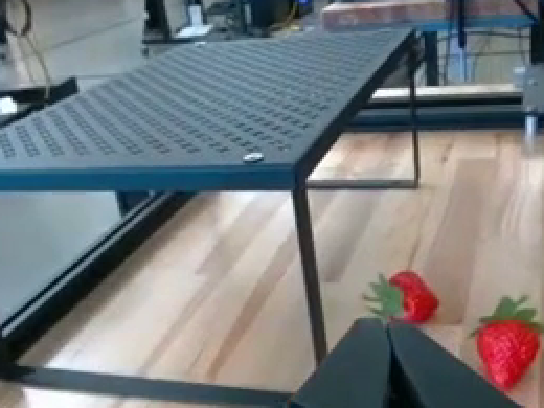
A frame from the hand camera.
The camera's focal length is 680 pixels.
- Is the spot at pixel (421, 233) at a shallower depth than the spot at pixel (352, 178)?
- Yep.
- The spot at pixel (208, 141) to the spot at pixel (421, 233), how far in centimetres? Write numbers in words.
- Twenty-five centimetres.
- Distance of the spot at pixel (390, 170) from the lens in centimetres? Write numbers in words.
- Sixty-nine centimetres.
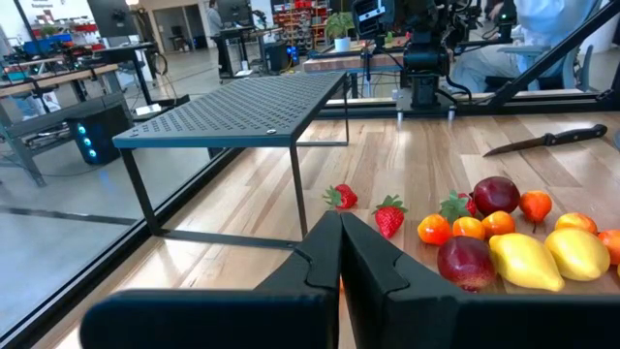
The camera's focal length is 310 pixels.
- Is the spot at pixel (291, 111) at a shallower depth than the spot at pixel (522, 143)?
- Yep.
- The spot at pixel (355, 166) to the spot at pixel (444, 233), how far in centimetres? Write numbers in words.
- Twenty-four centimetres.
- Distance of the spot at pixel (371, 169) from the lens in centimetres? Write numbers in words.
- Fifty-three centimetres.
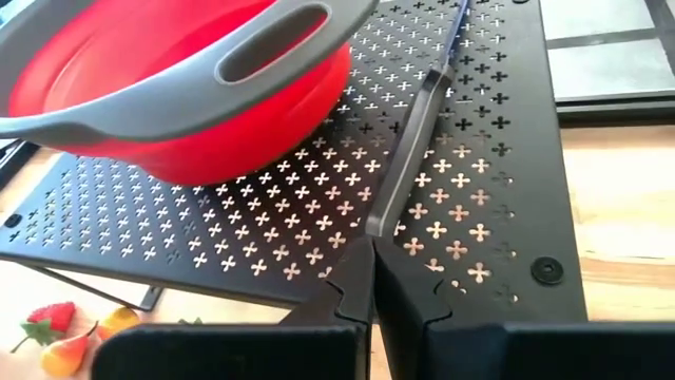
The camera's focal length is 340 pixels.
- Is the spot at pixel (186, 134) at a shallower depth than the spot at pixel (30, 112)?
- Yep.
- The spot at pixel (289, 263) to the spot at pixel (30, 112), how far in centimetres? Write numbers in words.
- Fourteen centimetres.
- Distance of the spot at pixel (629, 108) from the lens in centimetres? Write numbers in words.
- Twenty-eight centimetres.
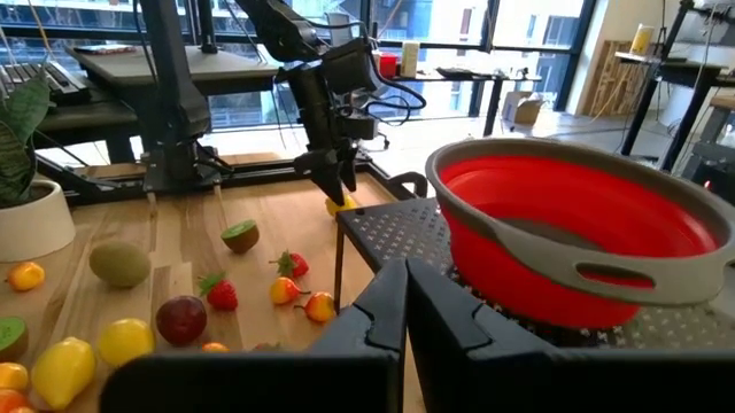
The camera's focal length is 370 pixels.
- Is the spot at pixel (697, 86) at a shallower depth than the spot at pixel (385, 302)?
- Nope.
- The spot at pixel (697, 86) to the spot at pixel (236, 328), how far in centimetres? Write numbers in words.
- Three hundred thirty-two centimetres.
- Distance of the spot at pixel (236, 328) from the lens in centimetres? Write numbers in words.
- Forty centimetres.
